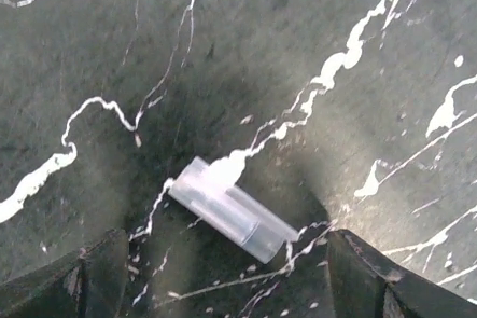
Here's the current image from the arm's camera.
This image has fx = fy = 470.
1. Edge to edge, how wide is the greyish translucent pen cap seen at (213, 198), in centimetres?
1.5 cm
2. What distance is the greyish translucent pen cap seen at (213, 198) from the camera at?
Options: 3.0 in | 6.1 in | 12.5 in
6.1 in
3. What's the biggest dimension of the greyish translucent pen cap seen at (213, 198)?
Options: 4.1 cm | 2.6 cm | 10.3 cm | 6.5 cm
4.1 cm
